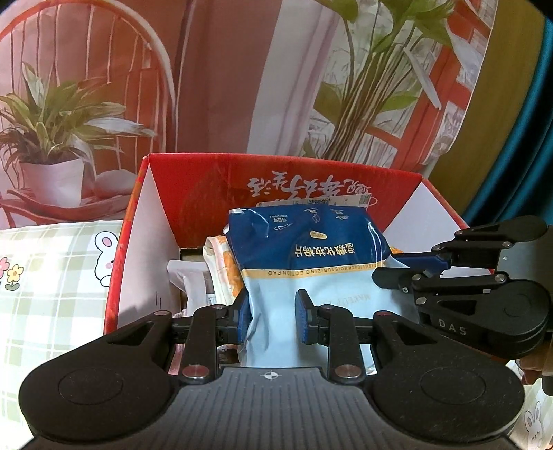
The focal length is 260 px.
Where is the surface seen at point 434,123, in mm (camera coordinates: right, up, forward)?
(310, 206, 374)

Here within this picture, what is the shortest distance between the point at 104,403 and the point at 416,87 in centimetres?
49.8

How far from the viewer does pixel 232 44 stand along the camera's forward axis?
0.815 ft

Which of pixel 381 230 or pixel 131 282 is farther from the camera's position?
pixel 381 230

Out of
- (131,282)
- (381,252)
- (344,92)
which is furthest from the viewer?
(344,92)

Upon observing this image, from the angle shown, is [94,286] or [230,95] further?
[230,95]

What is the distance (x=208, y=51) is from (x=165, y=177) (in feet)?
0.58

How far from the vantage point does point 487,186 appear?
515 millimetres

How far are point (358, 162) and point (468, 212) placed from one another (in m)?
0.45

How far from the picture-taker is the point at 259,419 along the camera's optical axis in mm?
45

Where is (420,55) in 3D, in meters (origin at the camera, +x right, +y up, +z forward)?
(0.243, 0.284, 0.283)

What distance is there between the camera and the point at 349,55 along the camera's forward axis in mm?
289

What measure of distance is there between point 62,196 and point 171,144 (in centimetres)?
20.7

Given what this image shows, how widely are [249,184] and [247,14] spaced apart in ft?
0.70

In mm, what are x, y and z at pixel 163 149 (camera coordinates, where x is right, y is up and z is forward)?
(-146, 121, 331)

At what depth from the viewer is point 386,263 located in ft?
0.64

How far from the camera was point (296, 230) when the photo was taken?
0.623 ft

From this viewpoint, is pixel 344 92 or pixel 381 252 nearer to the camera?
pixel 381 252

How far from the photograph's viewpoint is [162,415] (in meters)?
0.04

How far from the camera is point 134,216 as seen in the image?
5.94 inches

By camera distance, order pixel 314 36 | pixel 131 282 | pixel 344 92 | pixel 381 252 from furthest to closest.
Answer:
pixel 344 92
pixel 314 36
pixel 381 252
pixel 131 282

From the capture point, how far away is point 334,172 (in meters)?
0.24

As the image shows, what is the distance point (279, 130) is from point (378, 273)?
0.889 feet
